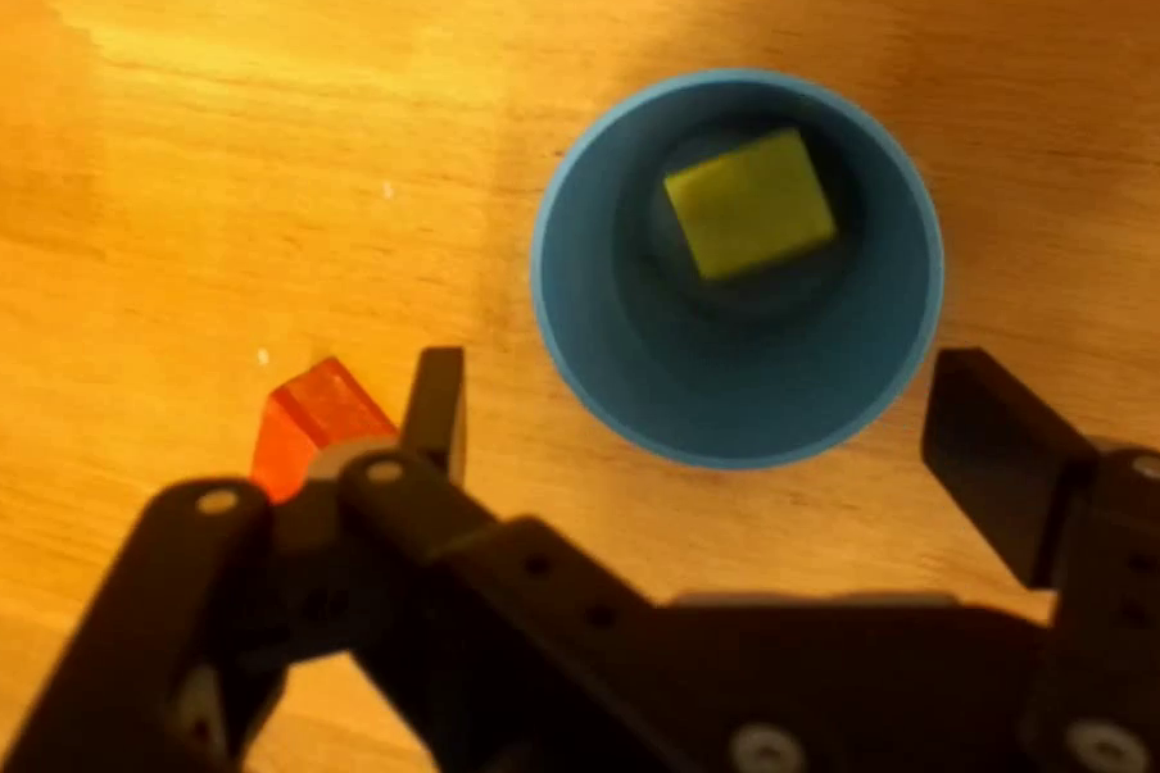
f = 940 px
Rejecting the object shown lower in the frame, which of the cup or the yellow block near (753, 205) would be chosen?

the yellow block

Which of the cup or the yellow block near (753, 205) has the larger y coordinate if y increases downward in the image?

the cup

